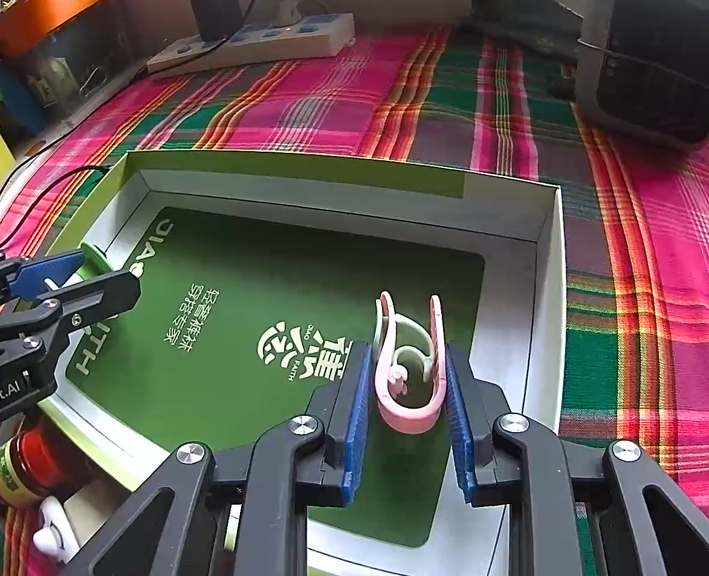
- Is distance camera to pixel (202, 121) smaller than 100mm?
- No
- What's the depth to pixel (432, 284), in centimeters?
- Depth: 15.0cm.
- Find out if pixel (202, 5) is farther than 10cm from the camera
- Yes
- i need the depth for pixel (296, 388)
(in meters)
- Its depth is about 0.135m.
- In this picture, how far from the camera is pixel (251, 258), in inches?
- Somewhere near 6.8in.
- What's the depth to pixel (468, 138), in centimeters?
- Approximately 20.3cm.
